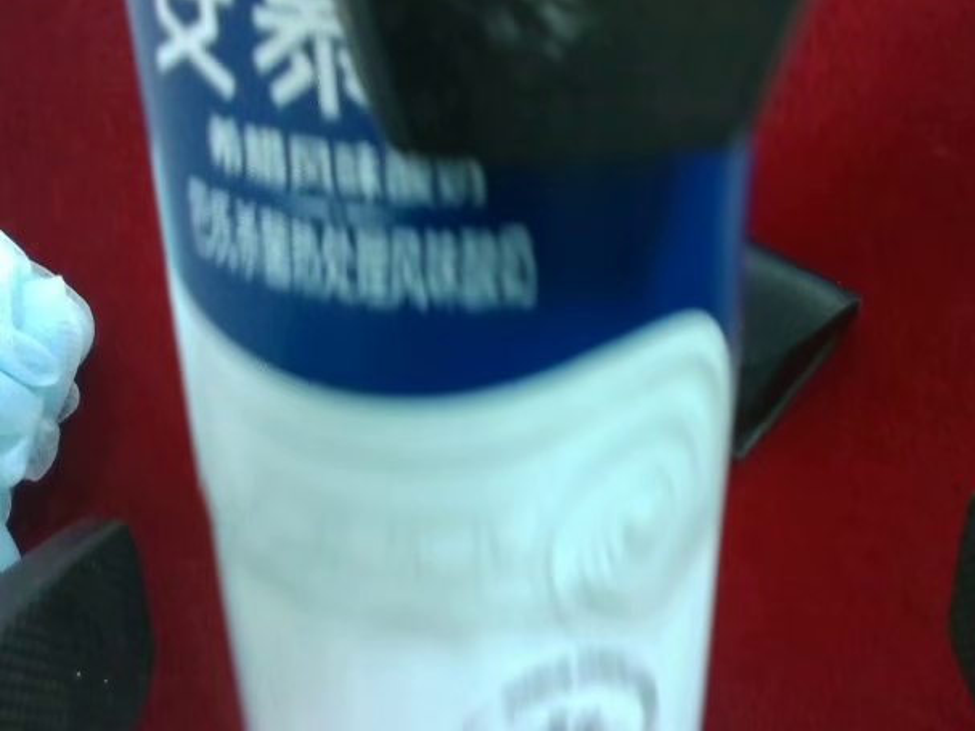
Q1. Lateral offset, tool tip to the red cloth at (893, 167) in m?
A1. 0.143 right

Q2. How far away along the pointing direction is the red cloth at (893, 167) from the gripper fingertips in m? Leave out the unit.
A2. 0.273

